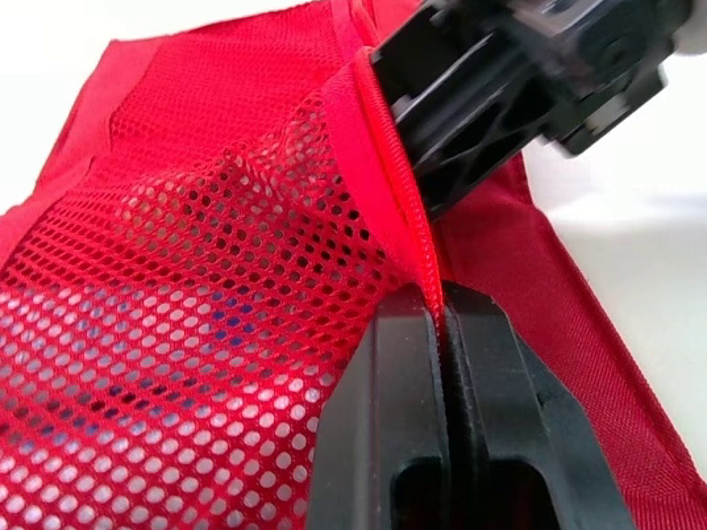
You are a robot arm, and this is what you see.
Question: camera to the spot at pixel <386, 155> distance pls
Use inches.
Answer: 4.1

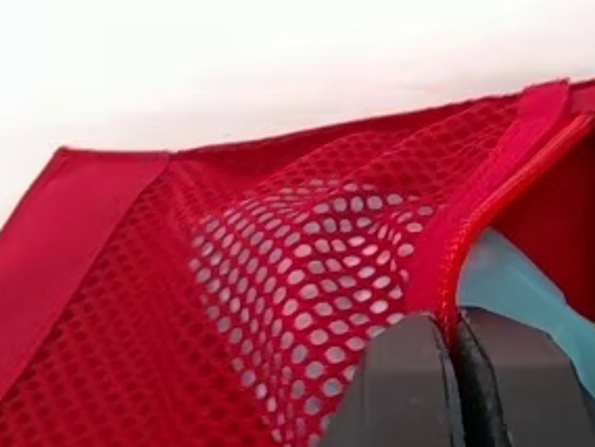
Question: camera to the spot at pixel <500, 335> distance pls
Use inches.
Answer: 3.2

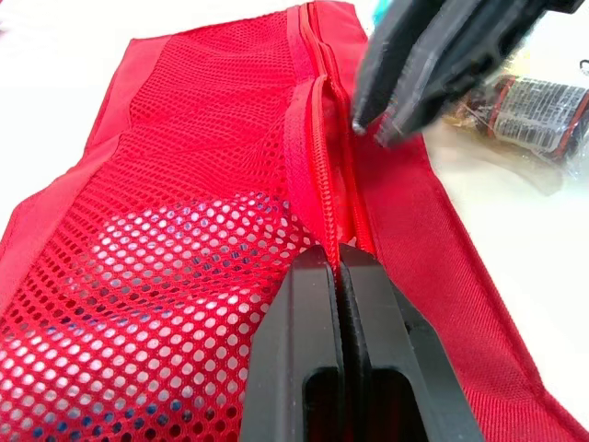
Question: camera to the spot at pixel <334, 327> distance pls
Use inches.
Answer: 2.5

